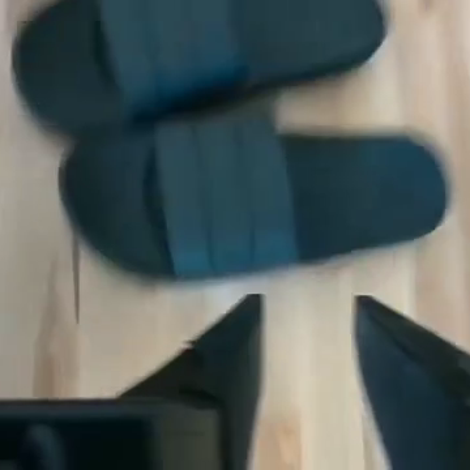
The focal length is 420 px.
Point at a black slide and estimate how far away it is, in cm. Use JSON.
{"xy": [120, 60], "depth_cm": 24.3}
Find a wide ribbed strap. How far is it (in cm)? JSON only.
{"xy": [222, 171], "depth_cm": 24.2}
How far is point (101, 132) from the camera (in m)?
0.241
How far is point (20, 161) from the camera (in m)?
0.245
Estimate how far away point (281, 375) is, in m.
0.271
